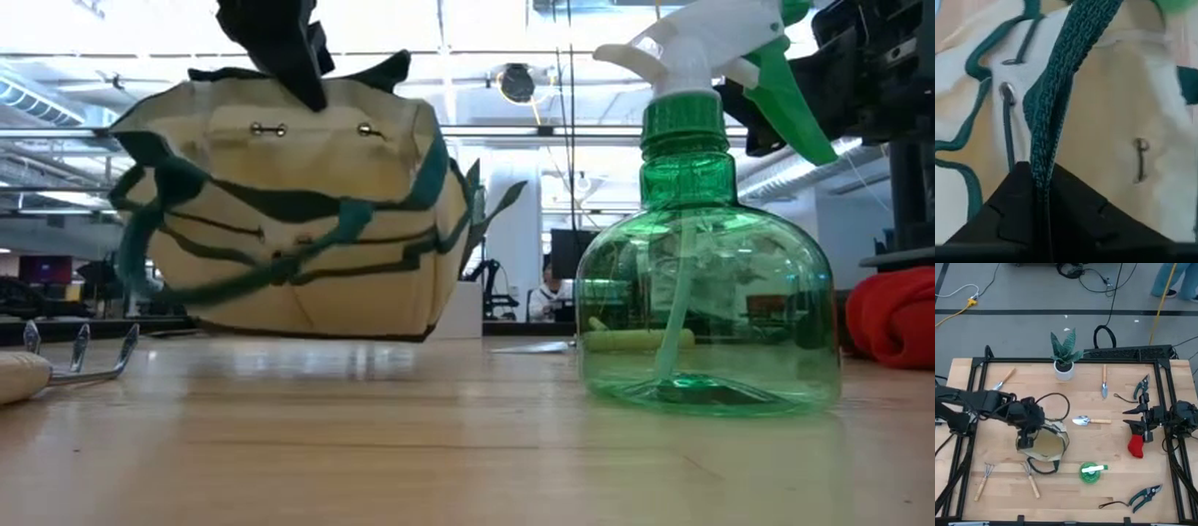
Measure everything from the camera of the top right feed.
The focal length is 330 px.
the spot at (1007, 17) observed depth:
11 in
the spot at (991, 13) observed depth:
11 in
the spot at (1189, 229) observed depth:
12 in
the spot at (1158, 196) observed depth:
12 in
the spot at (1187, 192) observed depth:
12 in
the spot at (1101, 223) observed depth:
3 in
